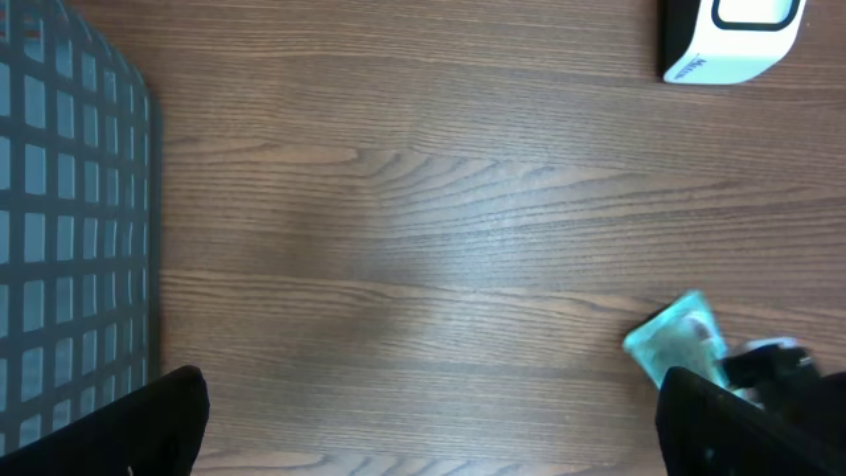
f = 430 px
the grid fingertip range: 28.9 cm
